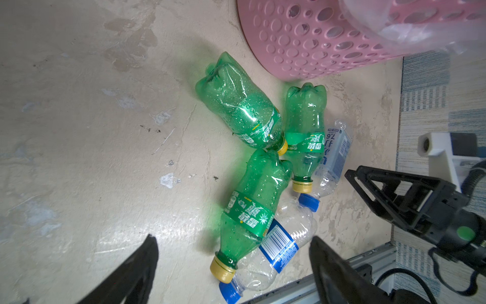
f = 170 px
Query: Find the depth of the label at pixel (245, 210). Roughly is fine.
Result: 20 centimeters.
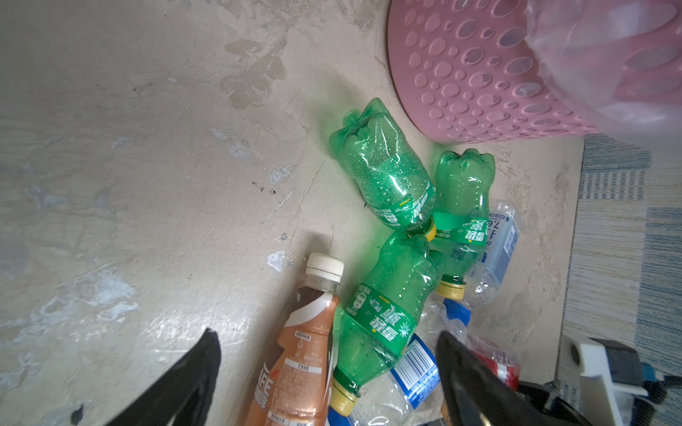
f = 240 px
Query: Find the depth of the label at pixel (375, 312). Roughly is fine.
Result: 21 centimeters.
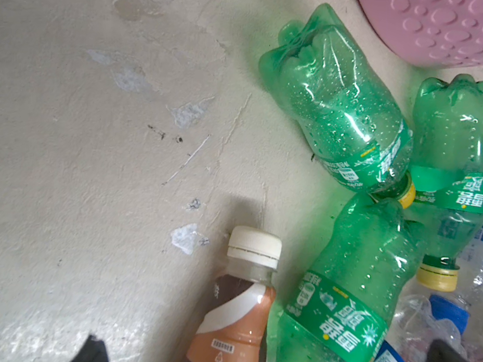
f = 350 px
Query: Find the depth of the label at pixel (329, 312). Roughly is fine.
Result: 21 centimeters.
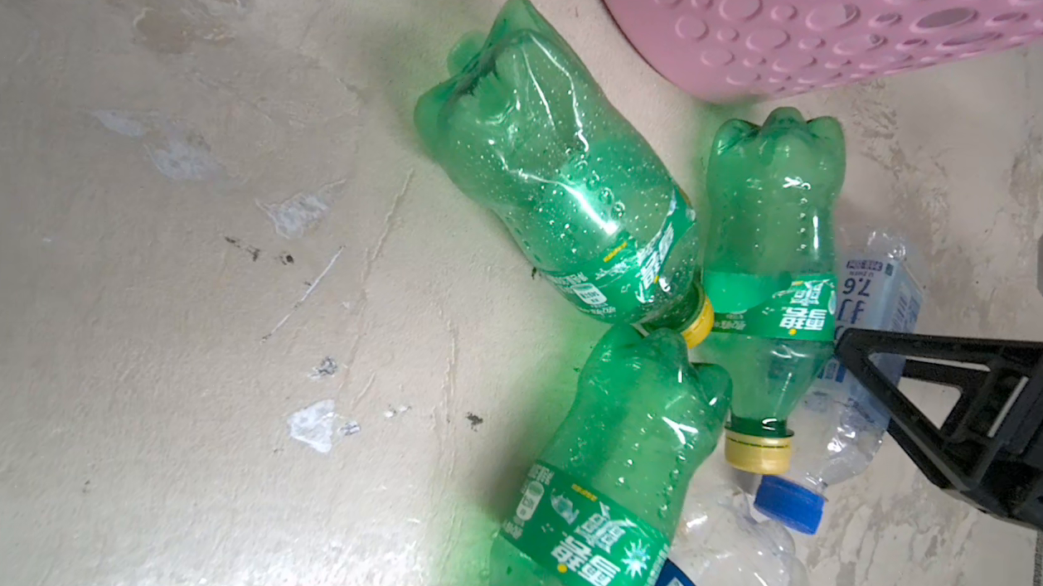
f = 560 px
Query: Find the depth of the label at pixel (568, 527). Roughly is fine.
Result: 20 centimeters.
